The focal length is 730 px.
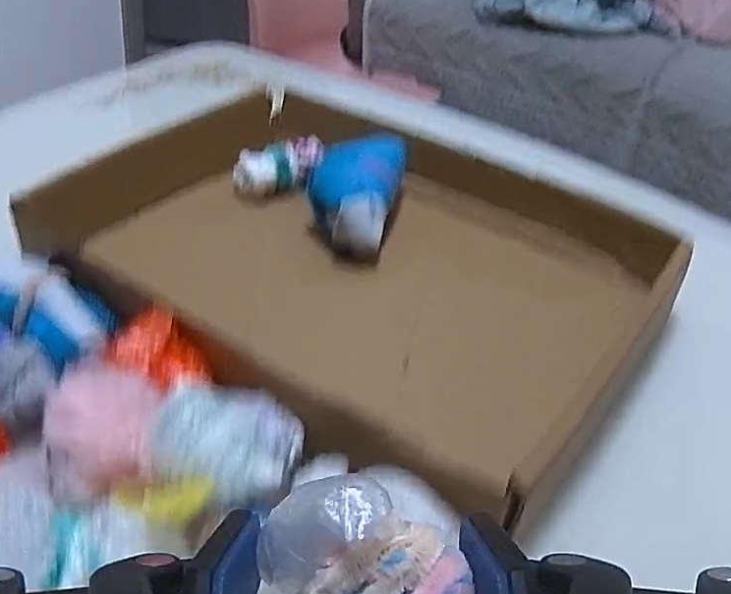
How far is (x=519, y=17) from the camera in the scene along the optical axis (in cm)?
121.4

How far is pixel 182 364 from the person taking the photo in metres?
0.286

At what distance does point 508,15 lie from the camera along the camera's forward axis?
4.007 feet

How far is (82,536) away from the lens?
0.220 m

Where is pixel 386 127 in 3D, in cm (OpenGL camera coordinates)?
(1.5, 11.8, -49.6)

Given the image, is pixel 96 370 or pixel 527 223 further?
pixel 527 223

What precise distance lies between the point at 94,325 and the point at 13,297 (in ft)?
0.155

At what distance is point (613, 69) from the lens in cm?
113.9

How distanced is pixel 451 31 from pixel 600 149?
1.132 ft

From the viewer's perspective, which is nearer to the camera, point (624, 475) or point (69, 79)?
point (624, 475)

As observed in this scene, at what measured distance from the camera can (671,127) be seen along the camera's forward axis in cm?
110.1

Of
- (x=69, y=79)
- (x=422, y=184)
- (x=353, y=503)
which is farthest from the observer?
(x=69, y=79)

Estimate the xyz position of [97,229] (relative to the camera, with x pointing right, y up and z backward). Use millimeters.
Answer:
(-162, 43, -423)

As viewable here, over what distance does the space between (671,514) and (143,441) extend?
0.219 metres

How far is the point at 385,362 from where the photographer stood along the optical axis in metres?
0.351

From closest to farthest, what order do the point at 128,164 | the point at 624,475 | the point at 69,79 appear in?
the point at 624,475
the point at 128,164
the point at 69,79

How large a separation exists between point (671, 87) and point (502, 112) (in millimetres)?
314

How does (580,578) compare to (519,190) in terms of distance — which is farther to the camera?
(519,190)

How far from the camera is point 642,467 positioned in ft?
1.012

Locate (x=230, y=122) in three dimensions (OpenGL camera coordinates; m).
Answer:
(-0.092, 0.121, -0.487)

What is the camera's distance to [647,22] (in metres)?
1.217

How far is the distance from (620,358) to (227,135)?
0.311m

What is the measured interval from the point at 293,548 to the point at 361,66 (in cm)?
139.7
